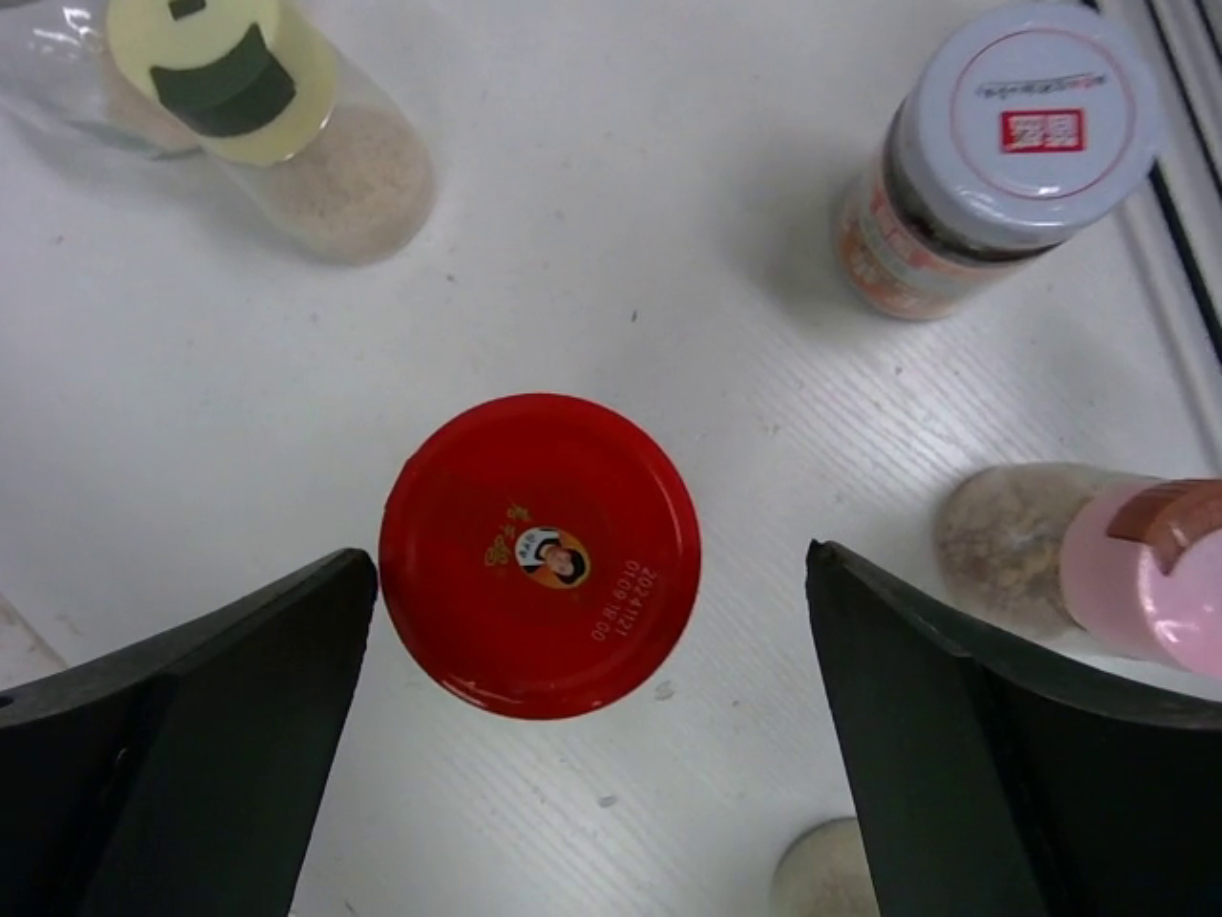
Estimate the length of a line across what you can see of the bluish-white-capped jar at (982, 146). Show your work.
Actual size ≈ 5.8 cm
Edges: (930, 60), (1046, 249)
Size in the image = √((1046 - 930)² + (249 - 60)²) = 222 px
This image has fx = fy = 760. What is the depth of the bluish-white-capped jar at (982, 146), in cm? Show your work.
Depth = focal length · actual size / size in the image = 760 · 5.8 / 222 = 19.9 cm
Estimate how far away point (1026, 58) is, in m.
0.193
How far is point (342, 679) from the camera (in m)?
0.133
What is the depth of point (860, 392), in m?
0.282
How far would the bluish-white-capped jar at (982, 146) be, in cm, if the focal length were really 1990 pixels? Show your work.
Depth = focal length · actual size / size in the image = 1990 · 5.8 / 222 = 52.0 cm
